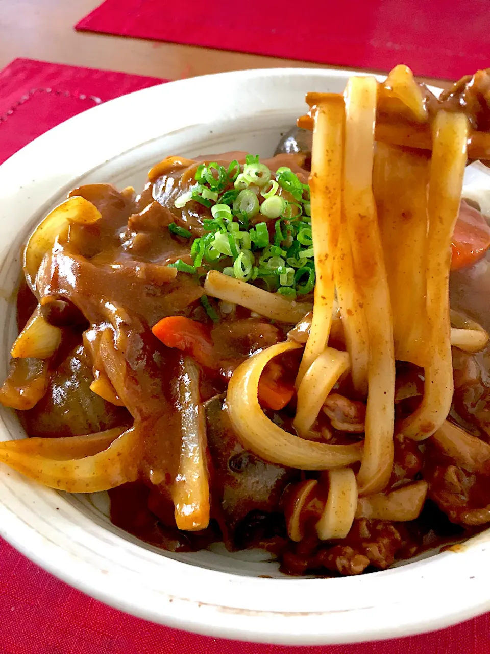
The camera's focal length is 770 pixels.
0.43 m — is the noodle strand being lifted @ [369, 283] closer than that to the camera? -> yep
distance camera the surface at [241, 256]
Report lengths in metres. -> The surface at [241, 256] sits about 0.269 m away.
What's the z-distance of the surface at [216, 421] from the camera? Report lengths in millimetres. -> The depth is 248 mm.
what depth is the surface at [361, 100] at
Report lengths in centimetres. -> Roughly 20.5 cm from the viewpoint.
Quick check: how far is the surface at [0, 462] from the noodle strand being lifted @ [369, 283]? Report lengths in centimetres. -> Roughly 12.5 cm in a straight line.
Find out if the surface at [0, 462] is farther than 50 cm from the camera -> nope
